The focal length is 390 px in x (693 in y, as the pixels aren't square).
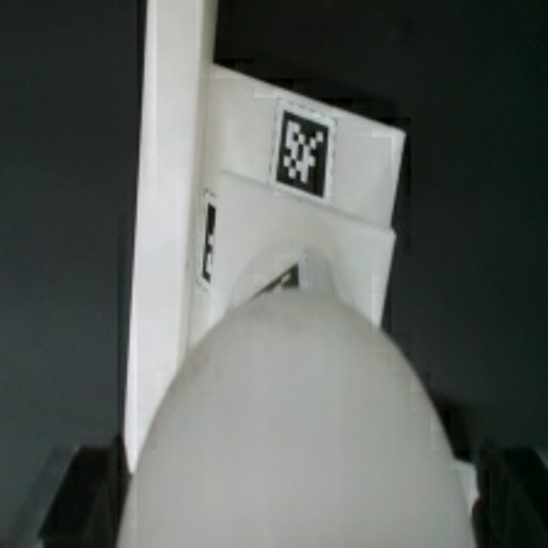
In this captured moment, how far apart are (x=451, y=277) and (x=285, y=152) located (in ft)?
0.29

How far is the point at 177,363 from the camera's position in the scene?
0.17 meters

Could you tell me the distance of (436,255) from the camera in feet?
0.61

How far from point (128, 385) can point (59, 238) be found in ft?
0.19

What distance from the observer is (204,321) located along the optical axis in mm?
176

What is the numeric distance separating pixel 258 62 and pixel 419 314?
0.339 ft

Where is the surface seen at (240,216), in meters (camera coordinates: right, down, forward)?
(-0.011, -0.009, 0.120)

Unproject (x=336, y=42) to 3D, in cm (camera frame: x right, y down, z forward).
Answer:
(2.6, -5.6, 17.1)

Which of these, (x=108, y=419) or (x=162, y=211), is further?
(x=108, y=419)

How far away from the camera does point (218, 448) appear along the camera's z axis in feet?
0.20

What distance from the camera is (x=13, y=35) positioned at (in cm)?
17.3

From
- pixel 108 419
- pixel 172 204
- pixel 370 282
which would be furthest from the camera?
pixel 108 419

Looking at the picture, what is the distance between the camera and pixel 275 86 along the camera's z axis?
0.17m

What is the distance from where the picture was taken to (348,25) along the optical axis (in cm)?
17.0

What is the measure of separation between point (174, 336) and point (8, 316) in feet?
0.31

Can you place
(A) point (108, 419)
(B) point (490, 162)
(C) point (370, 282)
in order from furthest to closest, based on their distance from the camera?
(A) point (108, 419)
(B) point (490, 162)
(C) point (370, 282)

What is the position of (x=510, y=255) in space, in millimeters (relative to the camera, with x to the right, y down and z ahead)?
(111, -4, 186)

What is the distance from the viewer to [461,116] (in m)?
0.18

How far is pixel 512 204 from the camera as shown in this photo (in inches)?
7.15

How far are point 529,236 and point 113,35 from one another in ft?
0.65

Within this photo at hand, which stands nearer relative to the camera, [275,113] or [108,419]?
[275,113]

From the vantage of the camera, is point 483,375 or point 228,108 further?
point 483,375

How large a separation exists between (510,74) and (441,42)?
3.2 centimetres
